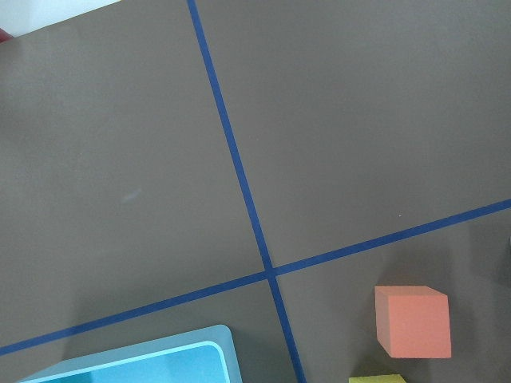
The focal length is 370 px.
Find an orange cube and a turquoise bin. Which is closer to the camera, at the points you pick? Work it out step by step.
Orange cube: pixel (412, 313), depth ≈ 38.0 cm
Turquoise bin: pixel (200, 355), depth ≈ 45.0 cm
Depths: 38.0 < 45.0
Closer: orange cube
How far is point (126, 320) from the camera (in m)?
0.46
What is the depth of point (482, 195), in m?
0.44
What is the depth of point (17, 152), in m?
0.49
